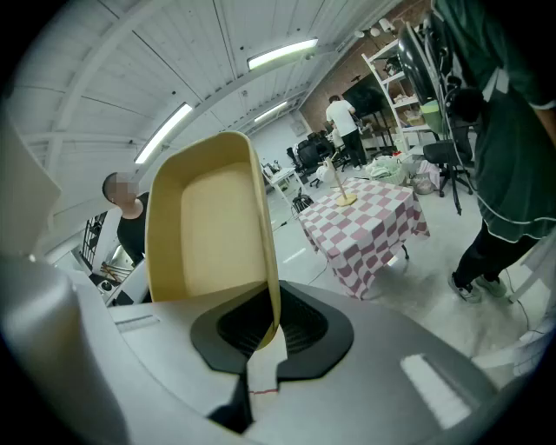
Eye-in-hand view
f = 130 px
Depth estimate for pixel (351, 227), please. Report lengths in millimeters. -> 665 mm.
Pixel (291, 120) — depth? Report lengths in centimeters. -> 500 cm.
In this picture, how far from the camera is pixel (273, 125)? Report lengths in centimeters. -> 503 cm.
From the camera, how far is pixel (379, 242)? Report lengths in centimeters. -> 60 cm.
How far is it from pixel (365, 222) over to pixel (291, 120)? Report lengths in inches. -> 244 in.
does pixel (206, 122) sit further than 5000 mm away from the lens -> No.
